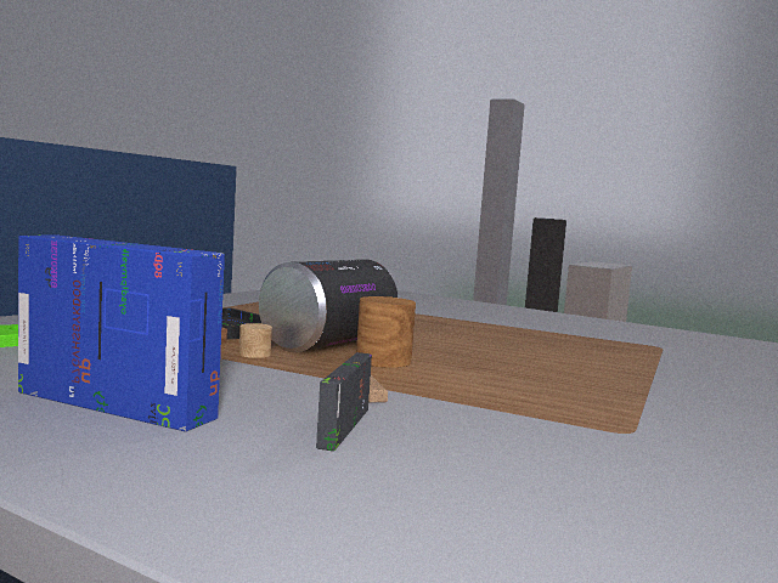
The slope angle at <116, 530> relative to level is 0 degrees.
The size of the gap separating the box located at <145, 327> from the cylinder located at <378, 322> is 0.174 m.
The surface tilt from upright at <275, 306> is 0 degrees.
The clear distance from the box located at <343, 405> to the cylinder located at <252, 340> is 0.142 m.
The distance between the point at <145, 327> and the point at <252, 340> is 0.173 m.
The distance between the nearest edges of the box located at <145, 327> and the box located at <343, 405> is 0.065 m.
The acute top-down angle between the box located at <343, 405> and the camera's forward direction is 11 degrees.
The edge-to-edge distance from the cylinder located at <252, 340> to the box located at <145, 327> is 0.136 m.
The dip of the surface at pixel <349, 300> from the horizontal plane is 77 degrees.
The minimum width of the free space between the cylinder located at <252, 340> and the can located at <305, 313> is 0.011 m.
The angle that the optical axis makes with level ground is 7 degrees.
